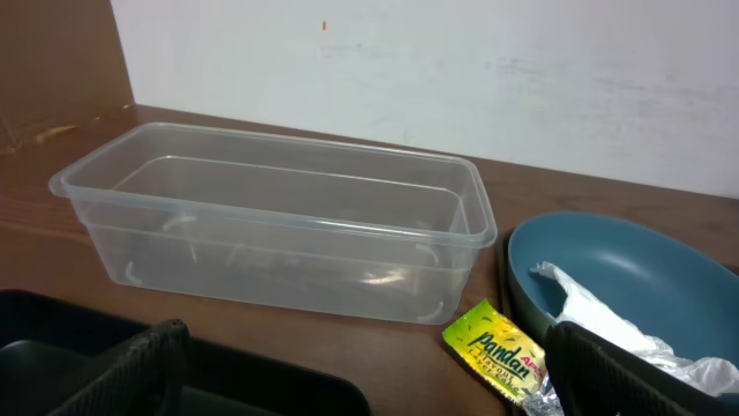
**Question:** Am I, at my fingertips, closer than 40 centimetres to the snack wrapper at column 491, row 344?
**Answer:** Yes.

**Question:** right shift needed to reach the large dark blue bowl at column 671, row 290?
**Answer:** Yes.

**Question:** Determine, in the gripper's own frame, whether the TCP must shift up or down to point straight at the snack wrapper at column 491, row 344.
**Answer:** To aim directly at the snack wrapper at column 491, row 344, the end effector must shift, in its own frame, down.

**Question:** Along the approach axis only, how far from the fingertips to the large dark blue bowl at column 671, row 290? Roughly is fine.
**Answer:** Depth-wise, along the approach, the large dark blue bowl at column 671, row 290 lies in front of the fingers by 8 inches.

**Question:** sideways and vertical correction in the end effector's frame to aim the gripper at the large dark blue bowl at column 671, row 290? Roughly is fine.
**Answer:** To line the gripper up with the large dark blue bowl at column 671, row 290 in its own frame, it should move 11 inches to the right and 6 inches down.

